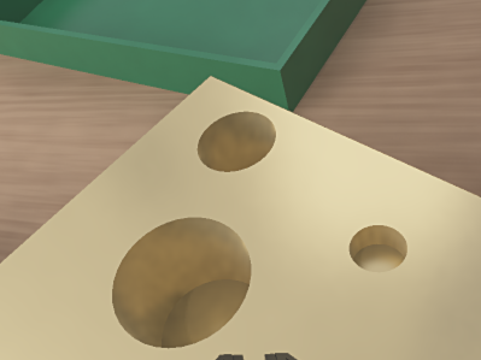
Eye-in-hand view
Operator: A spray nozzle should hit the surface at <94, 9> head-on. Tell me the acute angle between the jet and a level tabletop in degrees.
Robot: 90
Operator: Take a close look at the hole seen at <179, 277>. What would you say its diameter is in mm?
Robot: 44
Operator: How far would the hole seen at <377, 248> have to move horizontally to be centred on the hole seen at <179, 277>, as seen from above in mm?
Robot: 57
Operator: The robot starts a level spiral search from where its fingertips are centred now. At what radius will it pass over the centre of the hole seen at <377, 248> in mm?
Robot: 48
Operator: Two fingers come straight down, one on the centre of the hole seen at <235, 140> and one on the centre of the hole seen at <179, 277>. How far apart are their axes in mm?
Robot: 55
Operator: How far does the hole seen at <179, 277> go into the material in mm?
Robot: 43
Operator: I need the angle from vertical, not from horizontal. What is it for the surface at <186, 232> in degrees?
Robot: 0
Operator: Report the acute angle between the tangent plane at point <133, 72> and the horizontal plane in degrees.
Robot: 90
